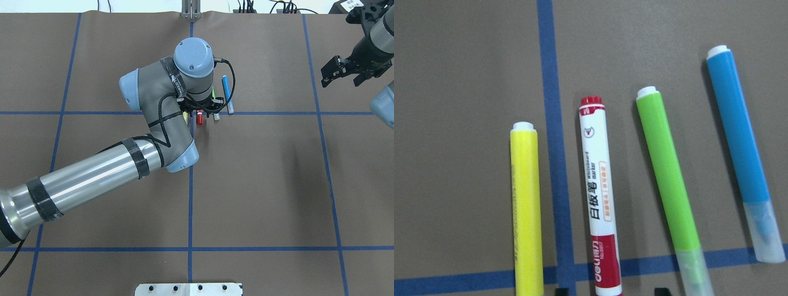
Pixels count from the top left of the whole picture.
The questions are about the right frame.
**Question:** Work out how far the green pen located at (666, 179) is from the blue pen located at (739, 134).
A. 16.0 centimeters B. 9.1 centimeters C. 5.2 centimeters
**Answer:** C. 5.2 centimeters

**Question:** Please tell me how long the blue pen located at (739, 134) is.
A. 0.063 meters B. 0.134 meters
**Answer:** B. 0.134 meters

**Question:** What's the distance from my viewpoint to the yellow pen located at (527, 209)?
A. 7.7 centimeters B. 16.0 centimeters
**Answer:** B. 16.0 centimeters

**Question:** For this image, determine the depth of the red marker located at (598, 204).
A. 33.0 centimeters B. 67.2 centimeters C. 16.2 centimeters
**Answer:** C. 16.2 centimeters

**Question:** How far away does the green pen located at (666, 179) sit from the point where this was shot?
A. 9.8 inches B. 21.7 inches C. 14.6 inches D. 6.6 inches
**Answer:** D. 6.6 inches

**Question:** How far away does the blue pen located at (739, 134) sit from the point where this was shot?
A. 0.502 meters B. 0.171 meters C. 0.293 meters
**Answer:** B. 0.171 meters

